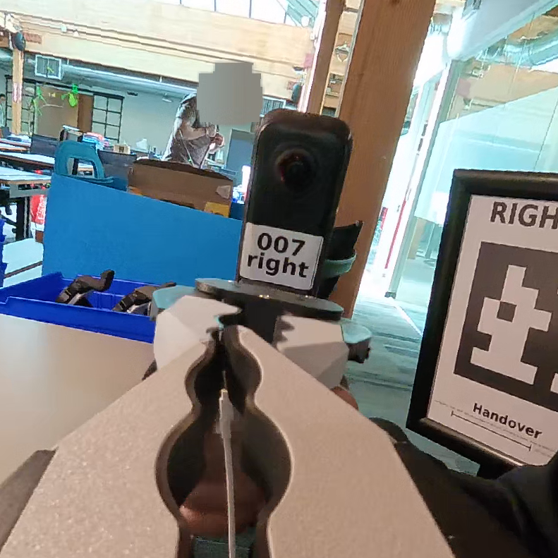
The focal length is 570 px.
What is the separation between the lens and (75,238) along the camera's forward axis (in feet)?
3.081

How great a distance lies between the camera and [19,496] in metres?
0.077

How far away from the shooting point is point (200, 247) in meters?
0.894

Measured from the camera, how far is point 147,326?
2.235 feet

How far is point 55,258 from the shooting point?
952 mm

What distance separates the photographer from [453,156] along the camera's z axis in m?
5.281

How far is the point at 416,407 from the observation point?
0.720 m

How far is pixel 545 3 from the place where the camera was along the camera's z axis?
4.244m
